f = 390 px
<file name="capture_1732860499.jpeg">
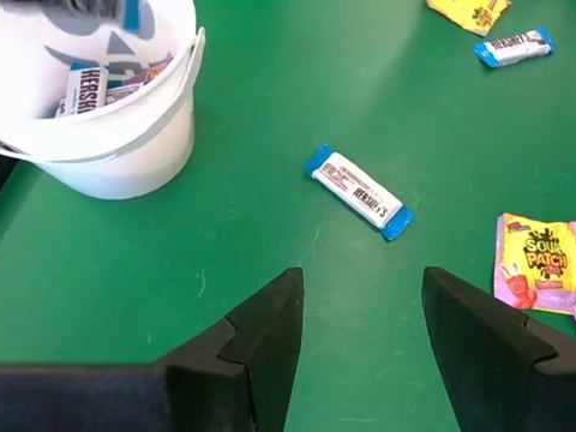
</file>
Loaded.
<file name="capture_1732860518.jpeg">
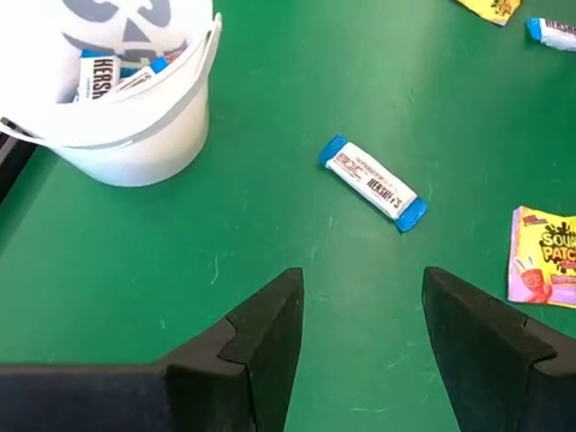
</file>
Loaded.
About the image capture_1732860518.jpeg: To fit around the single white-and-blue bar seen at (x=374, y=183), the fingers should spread 3.0 cm.
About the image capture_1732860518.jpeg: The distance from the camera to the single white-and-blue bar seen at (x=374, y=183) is 31.0 cm.
